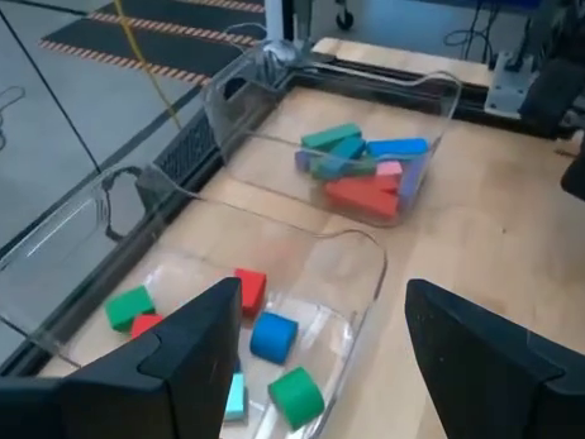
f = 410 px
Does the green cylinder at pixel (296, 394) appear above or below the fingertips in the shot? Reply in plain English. In the shot, the green cylinder at pixel (296, 394) is below the fingertips.
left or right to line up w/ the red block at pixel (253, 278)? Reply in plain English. To line up with the red block at pixel (253, 278), the gripper must shift left.
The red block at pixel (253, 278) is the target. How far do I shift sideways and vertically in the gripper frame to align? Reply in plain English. The sideways and vertical offset from the gripper's axis to the red block at pixel (253, 278) is 41 millimetres to the left and 110 millimetres down.
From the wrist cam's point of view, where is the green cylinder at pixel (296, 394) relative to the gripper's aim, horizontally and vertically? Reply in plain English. Aiming the tool tip at the green cylinder at pixel (296, 394) without moving forward requires 3 millimetres to the left and 158 millimetres down.
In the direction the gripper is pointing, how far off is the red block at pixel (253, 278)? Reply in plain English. For the fingertips to be even with the red block at pixel (253, 278), the arm must advance 236 millimetres.
